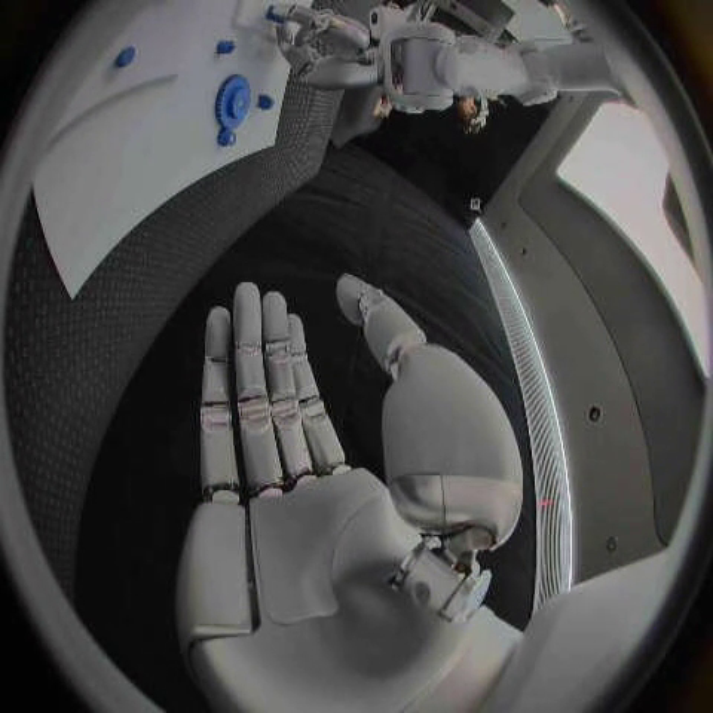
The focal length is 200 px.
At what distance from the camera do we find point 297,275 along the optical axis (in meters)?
0.851

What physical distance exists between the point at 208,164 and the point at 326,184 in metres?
1.442

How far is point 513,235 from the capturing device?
163.2 cm

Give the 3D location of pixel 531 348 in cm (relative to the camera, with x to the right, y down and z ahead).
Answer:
(153.7, -5.4, 129.5)

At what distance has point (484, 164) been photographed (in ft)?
5.832

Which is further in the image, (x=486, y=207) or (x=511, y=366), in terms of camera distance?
(x=486, y=207)

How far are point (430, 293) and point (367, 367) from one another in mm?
721

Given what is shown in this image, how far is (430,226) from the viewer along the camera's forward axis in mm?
1789

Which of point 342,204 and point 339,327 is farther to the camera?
point 342,204

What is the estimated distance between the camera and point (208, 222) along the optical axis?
241 millimetres

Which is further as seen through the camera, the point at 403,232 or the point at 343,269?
the point at 403,232

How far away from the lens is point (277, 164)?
34.7 cm

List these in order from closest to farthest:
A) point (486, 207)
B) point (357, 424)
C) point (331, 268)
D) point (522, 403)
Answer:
1. point (357, 424)
2. point (331, 268)
3. point (522, 403)
4. point (486, 207)

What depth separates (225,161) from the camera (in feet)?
0.668

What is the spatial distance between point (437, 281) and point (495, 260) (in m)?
1.305

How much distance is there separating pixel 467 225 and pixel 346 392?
3017 mm

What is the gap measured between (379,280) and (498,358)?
1.071 m

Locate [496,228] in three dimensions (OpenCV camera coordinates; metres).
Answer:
(1.830, -1.287, 1.915)

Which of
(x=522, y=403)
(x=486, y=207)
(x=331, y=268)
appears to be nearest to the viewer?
(x=331, y=268)

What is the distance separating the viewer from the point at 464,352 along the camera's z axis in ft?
3.611

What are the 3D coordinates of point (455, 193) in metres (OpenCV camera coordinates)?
(1.462, -1.821, 2.226)

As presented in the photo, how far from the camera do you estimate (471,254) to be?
2062 mm

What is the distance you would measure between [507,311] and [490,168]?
1.625 meters
